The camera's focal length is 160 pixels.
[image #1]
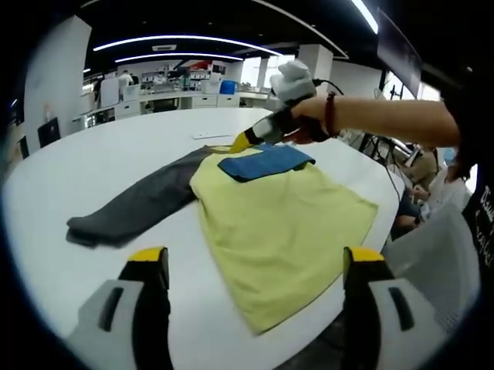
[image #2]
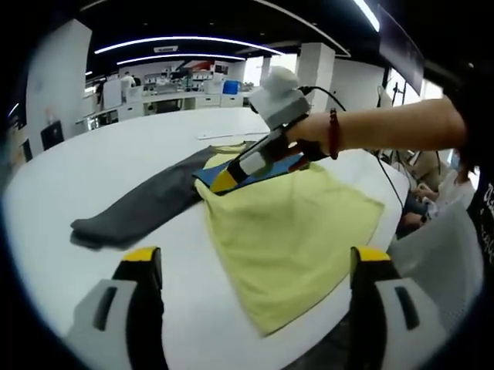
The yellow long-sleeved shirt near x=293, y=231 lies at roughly 0.240 m from the camera.
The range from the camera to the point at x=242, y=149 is 0.472 m.
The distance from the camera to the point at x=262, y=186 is 0.329 m.
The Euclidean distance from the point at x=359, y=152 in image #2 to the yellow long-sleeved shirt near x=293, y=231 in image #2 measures 0.653 m.
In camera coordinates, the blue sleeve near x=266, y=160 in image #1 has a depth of 0.431 m.
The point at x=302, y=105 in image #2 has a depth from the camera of 0.193 m.
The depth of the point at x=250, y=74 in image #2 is 6.099 m.
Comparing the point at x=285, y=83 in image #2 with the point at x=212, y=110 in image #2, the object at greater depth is the point at x=212, y=110 in image #2.
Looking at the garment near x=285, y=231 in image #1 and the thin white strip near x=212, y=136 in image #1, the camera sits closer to the garment.
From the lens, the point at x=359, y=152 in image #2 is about 0.663 m away.
